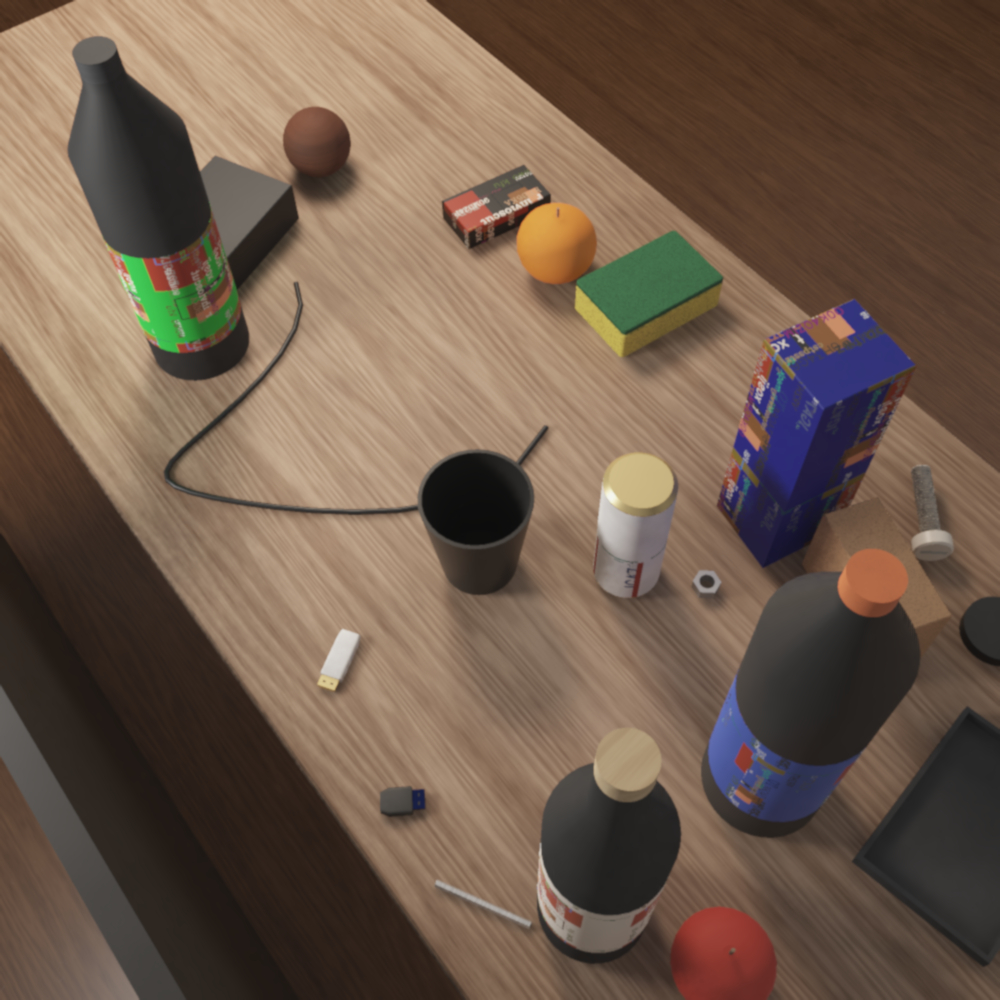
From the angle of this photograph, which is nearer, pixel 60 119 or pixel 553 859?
pixel 553 859

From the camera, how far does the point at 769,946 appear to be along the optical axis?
28.40 inches

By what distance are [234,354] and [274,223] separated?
15.1cm

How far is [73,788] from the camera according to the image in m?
0.734

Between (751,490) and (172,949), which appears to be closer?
(172,949)

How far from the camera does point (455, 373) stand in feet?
3.361

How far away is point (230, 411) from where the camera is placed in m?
1.003

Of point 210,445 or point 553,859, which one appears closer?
point 553,859

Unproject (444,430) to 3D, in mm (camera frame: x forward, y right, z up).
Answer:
(992, -48, 60)

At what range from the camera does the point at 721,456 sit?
0.974 m

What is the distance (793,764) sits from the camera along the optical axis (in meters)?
0.678

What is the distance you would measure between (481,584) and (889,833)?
1.124 feet

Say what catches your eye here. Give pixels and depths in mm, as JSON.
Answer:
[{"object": "sponge", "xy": [648, 293], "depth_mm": 1021}]

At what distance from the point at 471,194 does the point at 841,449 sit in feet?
1.578

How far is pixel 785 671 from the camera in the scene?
0.613 m

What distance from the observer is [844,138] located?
2347 millimetres

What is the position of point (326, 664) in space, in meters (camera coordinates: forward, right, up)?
(0.871, -0.132, -0.125)

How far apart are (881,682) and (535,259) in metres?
0.562
